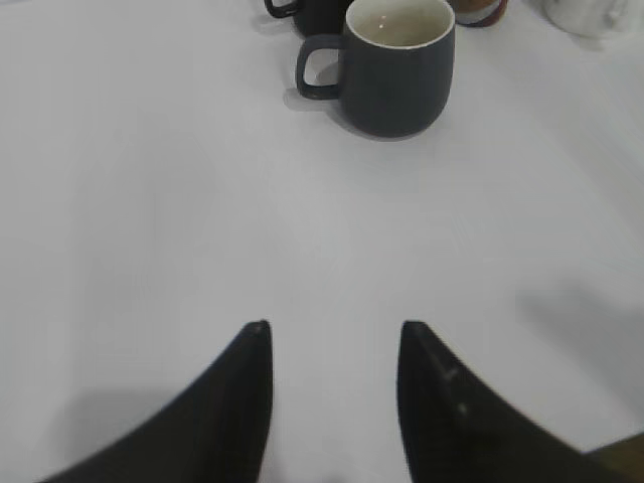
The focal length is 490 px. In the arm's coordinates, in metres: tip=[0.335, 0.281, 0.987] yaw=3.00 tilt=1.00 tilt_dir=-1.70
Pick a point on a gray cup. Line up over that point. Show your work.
Gray cup: pixel (394, 65)
Where the gripper would land: below the picture
Gap right in the picture ≈ 0.045 m
Gap up in the picture ≈ 0.247 m
Picture right, in the arm's axes = (cos(yaw), sin(yaw)) = (cos(3.00), sin(3.00)) = (-0.990, 0.141)
Picture up, in the arm's axes = (-sin(yaw), cos(yaw)) = (-0.141, -0.990)
Move = gap right × picture right + gap up × picture up = 0.045 × (-0.990, 0.141) + 0.247 × (-0.141, -0.990) = (-0.079, -0.238) m
New position = tip + move = (0.335, 0.281) + (-0.079, -0.238) = (0.256, 0.043) m
Distance to move = √((-0.079)² + (-0.238)²) = 0.251 m
Lined up before moving (within 0.02 m)? 0.251 ≥ 0.02, so no
